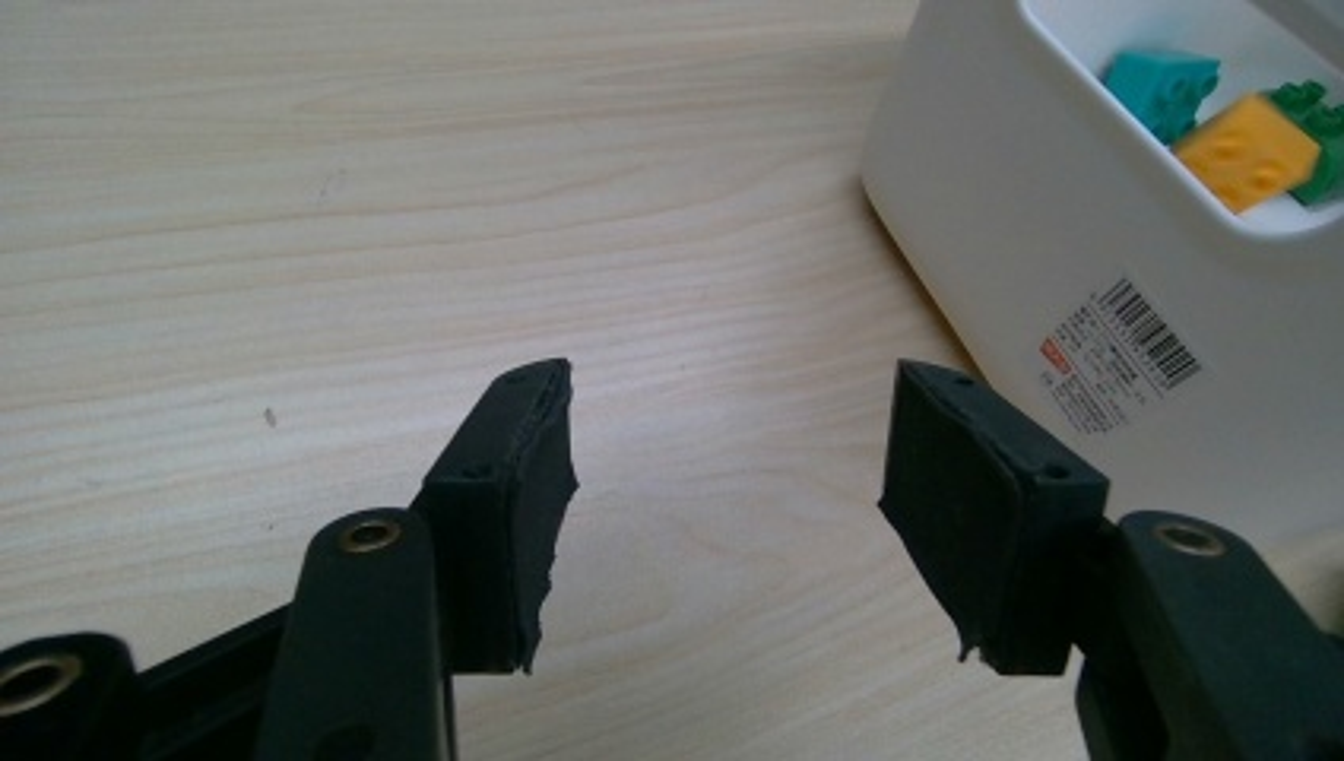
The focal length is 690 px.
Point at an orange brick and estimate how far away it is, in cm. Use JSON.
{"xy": [1247, 150], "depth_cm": 23.2}
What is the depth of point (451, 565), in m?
0.074
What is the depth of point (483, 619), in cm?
7.6
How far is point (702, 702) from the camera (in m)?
0.150
